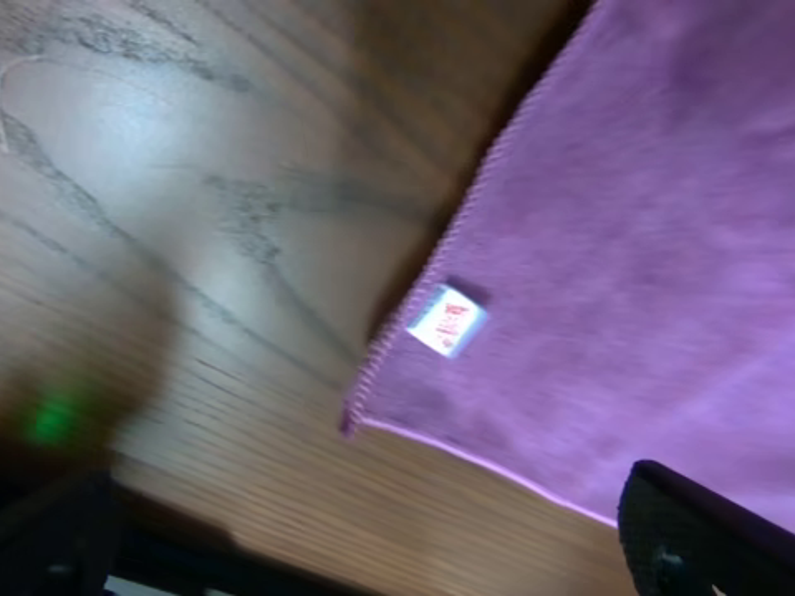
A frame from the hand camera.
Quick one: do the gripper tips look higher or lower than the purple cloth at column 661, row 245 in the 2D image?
Lower
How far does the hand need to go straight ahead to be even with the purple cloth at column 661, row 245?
9.6 centimeters
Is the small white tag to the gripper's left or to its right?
Right
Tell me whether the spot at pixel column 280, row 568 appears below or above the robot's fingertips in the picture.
Below
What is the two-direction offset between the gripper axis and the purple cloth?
10.0 centimeters right, then 1.0 centimeters up
